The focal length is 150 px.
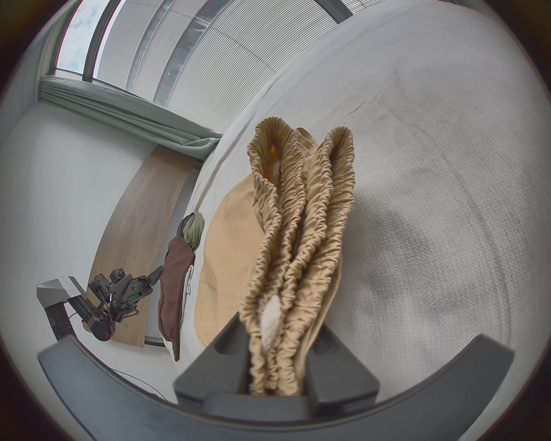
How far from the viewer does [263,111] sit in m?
0.41

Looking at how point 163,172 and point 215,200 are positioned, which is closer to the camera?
point 215,200

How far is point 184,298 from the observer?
0.37 meters

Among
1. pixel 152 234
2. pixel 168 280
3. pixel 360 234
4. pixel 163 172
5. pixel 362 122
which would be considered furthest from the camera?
pixel 163 172

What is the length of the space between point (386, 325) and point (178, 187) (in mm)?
1318

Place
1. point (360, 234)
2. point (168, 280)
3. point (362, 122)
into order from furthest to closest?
point (168, 280) > point (362, 122) > point (360, 234)

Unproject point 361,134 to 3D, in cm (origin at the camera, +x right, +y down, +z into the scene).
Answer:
(8.1, -8.1, 11.5)

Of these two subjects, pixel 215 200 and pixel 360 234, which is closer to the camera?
pixel 360 234

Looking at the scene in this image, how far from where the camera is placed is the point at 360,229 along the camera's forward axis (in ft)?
0.32

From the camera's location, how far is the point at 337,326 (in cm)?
8.4

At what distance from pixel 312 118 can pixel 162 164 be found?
1312 millimetres

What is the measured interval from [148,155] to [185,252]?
44.95 inches

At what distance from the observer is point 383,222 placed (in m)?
0.08

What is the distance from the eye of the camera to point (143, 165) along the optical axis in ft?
2.89

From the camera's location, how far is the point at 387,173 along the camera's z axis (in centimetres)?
8.9

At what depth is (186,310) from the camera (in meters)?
0.34

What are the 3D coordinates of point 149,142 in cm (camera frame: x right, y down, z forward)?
(-109.5, -68.2, 96.0)

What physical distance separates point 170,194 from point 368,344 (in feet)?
4.17

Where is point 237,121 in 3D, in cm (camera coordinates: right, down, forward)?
(-23.7, -63.8, 82.6)

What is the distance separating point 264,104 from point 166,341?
98.2cm

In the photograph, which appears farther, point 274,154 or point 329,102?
point 329,102

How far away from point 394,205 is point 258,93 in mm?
1030

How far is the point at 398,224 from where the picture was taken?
0.250 ft
